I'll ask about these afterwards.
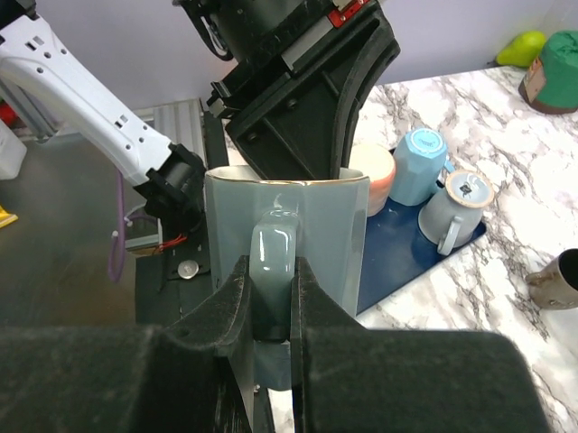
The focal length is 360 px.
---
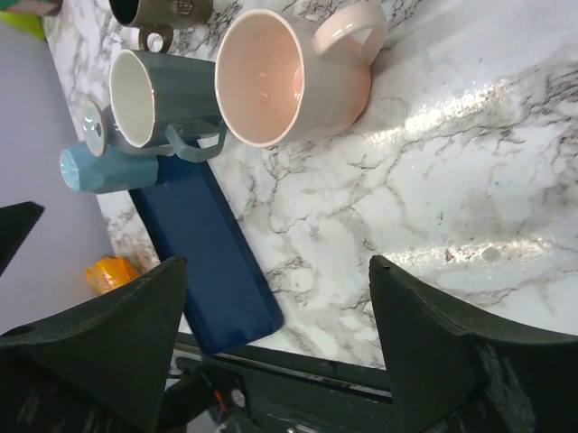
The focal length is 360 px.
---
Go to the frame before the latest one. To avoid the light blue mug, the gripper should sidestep left.
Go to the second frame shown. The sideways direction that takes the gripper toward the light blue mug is left.
